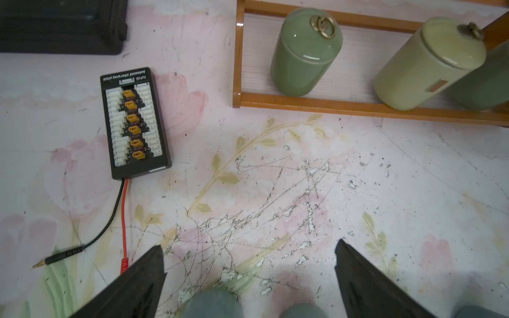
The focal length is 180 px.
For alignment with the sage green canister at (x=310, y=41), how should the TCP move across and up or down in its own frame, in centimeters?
In the gripper frame, pointing the fingers straight at the sage green canister at (x=310, y=41) calls for a shift of 6.6 cm right and 10.3 cm up.
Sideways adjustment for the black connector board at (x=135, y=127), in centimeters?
Measured sideways from the fingers, the position of the black connector board at (x=135, y=127) is 15.2 cm left.
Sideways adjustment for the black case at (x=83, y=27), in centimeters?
Measured sideways from the fingers, the position of the black case at (x=83, y=27) is 21.4 cm left.
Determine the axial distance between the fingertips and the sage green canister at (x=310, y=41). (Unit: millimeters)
The along-axis distance from the fingertips to the sage green canister at (x=310, y=41) works out to 167 mm.
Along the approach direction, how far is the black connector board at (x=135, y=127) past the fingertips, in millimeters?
Along the tool axis, the black connector board at (x=135, y=127) sits beyond the tool tip by 162 mm.
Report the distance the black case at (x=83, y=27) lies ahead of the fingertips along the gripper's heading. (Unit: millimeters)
Projected onto the approach axis, the distance from the fingertips to the black case at (x=83, y=27) comes to 211 mm.
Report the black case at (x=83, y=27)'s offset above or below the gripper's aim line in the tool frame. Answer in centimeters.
For the arm to point straight at the black case at (x=83, y=27), its up/down shift in gripper coordinates is 12.2 cm up.
